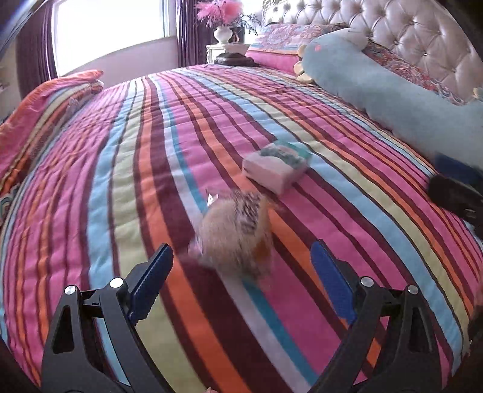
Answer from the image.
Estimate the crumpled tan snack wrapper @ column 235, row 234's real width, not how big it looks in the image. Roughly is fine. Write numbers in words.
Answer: six centimetres
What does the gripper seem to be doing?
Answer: It seems to be reaching to pick up the crumpled tan item in front of it.
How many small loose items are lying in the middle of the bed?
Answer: Two
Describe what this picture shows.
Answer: A black two-fingered gripper is over a bed with a colourful striped cover, where a blurry tan packet and a small pale item lie, with pillows and a tufted headboard behind.
